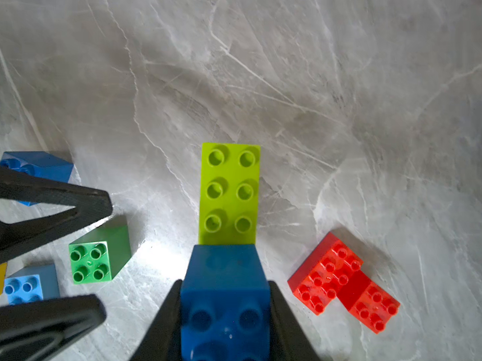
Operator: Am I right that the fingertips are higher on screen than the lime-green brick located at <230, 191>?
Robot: No.
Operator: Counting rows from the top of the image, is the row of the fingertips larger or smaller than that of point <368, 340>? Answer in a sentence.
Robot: The row number is smaller for the fingertips.
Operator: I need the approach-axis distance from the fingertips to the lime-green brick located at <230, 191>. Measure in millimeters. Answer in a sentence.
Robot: The lime-green brick located at <230, 191> lies ahead of the gripper tips, along the gripper axis, by 39 millimeters.
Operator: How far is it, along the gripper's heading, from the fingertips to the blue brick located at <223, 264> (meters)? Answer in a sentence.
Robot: In the gripper's forward direction, the gap from the tips to the blue brick located at <223, 264> measures 0.006 meters.
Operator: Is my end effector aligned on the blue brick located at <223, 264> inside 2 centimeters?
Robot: Yes.
